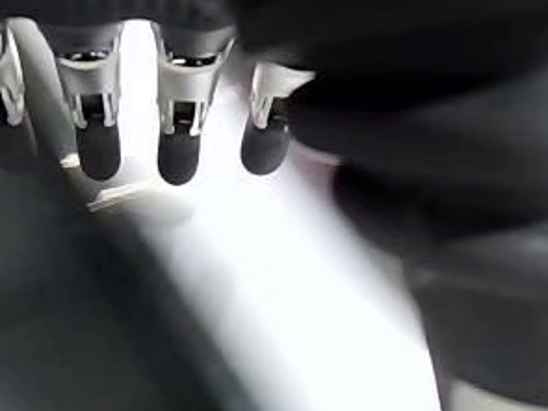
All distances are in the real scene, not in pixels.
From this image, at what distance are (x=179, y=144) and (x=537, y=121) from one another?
13.1 centimetres

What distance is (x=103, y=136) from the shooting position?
7.10 inches

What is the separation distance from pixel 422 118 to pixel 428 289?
0.023 metres

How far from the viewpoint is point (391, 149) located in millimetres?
66

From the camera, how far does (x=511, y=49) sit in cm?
5.7

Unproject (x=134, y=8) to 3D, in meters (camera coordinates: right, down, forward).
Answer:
(-0.020, -0.027, 0.081)

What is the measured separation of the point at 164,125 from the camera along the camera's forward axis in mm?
174

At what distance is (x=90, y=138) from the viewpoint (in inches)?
7.09

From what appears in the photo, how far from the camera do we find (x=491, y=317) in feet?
0.233

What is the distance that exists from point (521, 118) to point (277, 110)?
0.110m

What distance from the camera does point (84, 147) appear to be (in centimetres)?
18.3

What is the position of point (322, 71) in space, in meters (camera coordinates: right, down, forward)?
(0.005, -0.015, 0.069)

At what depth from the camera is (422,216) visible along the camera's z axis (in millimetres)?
69

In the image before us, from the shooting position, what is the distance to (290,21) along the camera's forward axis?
64 millimetres

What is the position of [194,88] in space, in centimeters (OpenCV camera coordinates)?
(-2.2, -3.2, 16.0)
